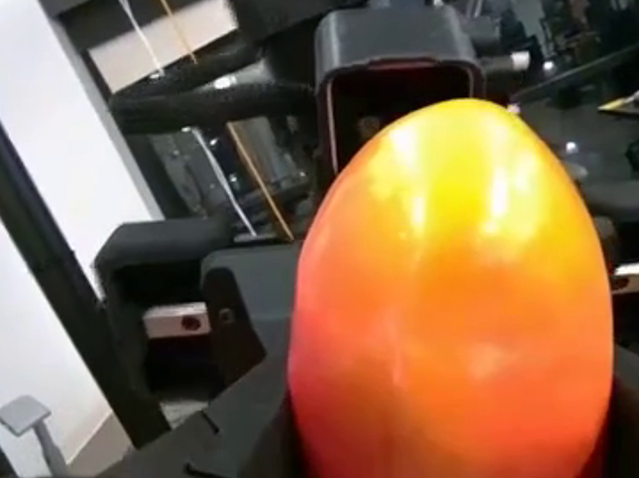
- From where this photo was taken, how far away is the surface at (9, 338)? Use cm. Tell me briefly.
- The distance between the lens and the surface at (9, 338) is 259.1 cm.
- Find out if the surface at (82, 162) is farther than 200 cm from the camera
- yes
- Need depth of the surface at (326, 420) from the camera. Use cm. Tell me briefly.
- From the viewpoint of this photo, the surface at (326, 420) is 7.9 cm away.
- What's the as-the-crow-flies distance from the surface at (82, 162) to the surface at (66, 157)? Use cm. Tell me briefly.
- The distance of the surface at (82, 162) from the surface at (66, 157) is about 9.6 cm.
